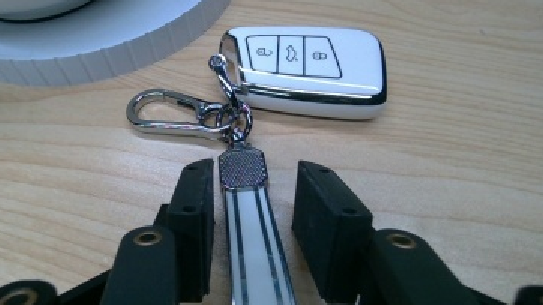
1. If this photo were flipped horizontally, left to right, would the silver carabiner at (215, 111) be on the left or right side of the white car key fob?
right
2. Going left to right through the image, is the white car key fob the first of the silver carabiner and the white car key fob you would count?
no
